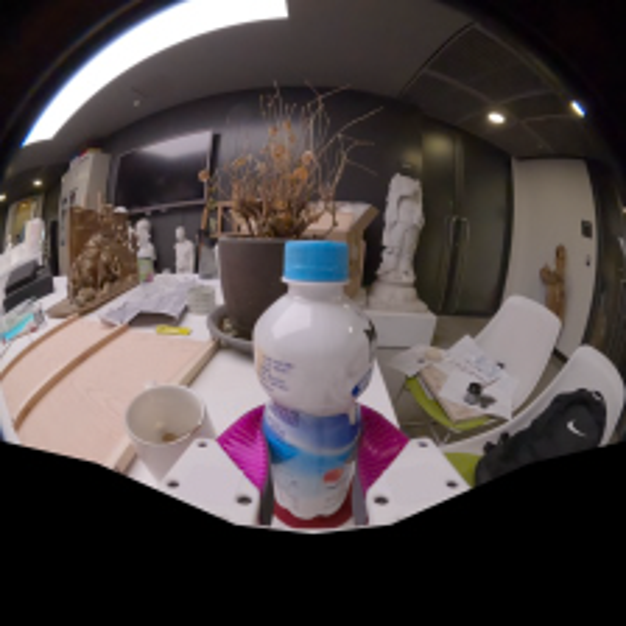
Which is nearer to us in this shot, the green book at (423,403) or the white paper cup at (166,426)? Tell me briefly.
That would be the white paper cup.

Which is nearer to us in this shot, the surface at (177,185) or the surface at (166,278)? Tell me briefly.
That would be the surface at (166,278).

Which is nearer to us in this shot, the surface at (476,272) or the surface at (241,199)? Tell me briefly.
That would be the surface at (241,199).

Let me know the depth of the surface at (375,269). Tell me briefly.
2.69 m or so.

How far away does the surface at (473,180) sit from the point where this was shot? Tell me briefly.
Depth: 2.43 m.

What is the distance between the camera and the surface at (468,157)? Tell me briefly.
I'd say 2.31 m.

